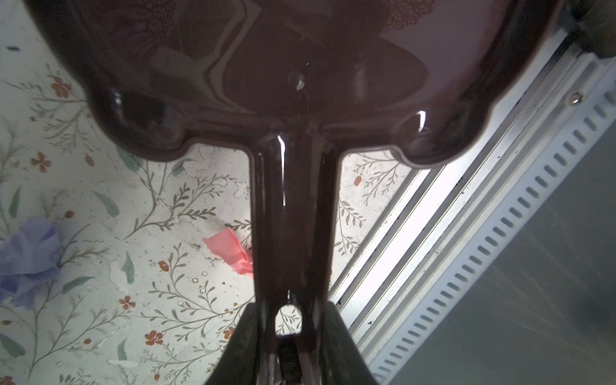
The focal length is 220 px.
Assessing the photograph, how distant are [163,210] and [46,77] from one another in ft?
0.387

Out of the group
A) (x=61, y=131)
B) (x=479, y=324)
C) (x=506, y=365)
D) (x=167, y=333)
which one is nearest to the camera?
(x=61, y=131)

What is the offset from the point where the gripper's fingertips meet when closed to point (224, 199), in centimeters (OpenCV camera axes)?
(-5.6, -4.5, 9.3)

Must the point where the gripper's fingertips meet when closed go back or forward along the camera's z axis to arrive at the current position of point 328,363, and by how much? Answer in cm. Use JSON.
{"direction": "back", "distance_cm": 3.5}

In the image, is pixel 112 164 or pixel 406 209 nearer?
pixel 112 164

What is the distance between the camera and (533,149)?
0.192 metres

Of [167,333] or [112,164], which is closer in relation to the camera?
[112,164]

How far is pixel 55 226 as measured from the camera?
0.184m

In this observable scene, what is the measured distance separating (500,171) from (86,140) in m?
0.350

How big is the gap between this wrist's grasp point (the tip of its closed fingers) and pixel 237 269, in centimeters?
9.6

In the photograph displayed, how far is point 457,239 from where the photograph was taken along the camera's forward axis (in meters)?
0.213

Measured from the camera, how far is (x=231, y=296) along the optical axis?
0.214 m

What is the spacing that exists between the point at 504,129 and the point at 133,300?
0.369 m

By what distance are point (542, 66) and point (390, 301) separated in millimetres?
234

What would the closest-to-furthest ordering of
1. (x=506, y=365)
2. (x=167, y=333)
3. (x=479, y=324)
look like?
1. (x=167, y=333)
2. (x=479, y=324)
3. (x=506, y=365)

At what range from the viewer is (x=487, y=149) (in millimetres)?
192

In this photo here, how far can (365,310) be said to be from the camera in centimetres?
23.3

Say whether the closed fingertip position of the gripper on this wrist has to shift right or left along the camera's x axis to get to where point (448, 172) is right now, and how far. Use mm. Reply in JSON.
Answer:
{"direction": "right", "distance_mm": 145}

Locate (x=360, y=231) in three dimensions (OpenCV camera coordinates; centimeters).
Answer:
(6.7, 3.6, 20.6)

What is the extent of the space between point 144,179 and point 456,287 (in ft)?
1.049

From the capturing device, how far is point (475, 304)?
0.781 feet

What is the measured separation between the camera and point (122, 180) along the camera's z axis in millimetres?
177

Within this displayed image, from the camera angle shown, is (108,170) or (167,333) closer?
(108,170)

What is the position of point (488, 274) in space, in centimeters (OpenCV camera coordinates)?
(21.1, 8.3, 22.8)

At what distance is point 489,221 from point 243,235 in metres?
0.237

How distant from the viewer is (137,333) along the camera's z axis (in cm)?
22.0

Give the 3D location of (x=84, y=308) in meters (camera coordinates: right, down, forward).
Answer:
(-0.197, 0.106, 0.208)
